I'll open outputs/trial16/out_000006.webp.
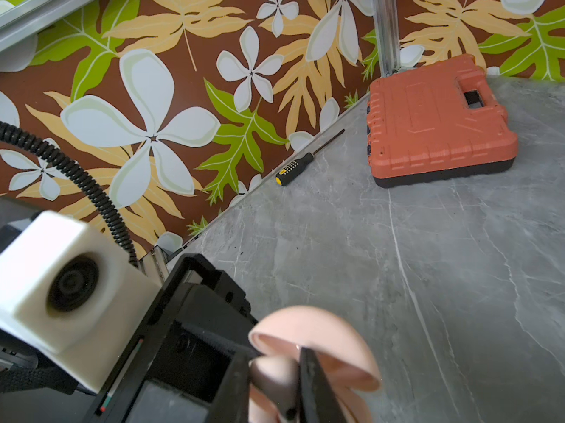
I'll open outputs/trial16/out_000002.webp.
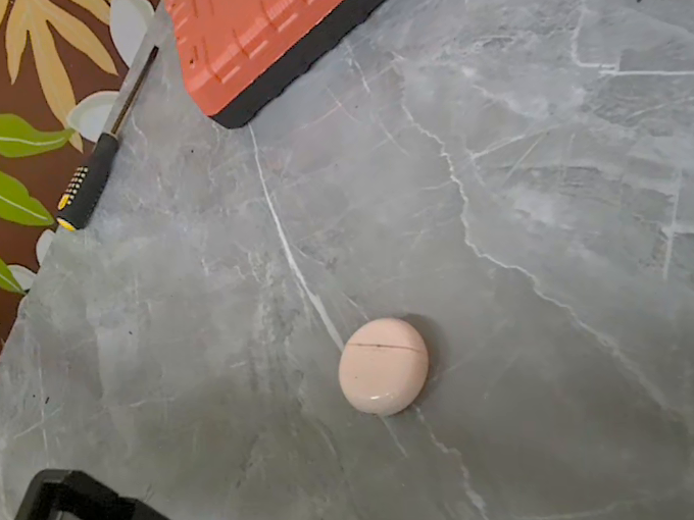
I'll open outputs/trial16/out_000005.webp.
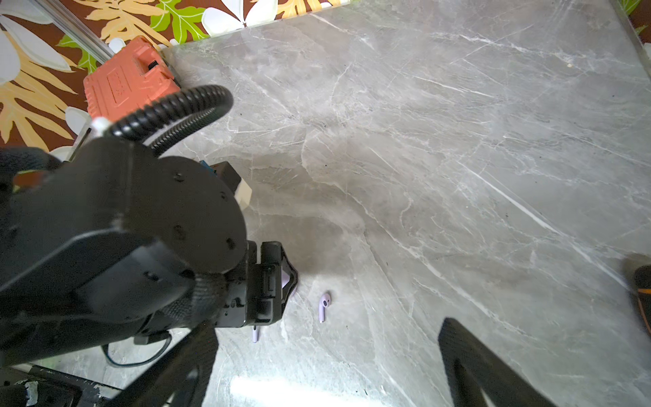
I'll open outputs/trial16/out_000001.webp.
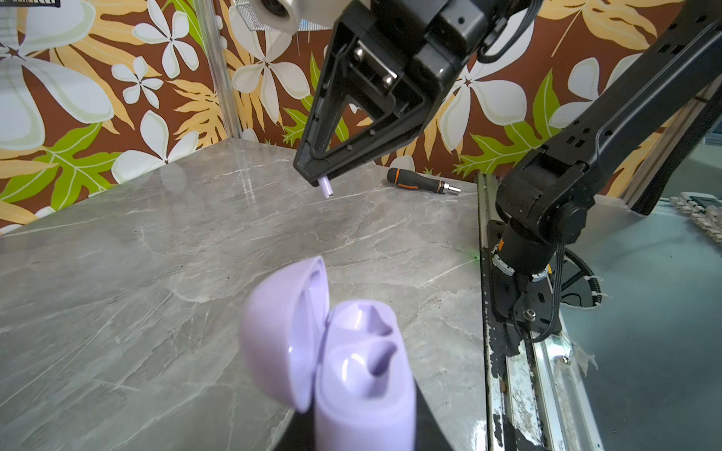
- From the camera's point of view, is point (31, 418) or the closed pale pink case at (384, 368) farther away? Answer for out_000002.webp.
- point (31, 418)
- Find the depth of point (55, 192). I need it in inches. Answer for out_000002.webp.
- approximately 28.9 in
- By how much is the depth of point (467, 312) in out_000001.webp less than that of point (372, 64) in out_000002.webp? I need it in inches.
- 7.3 in
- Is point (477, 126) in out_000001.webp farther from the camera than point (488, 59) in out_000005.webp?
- yep
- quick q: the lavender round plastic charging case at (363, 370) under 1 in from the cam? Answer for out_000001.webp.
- nope
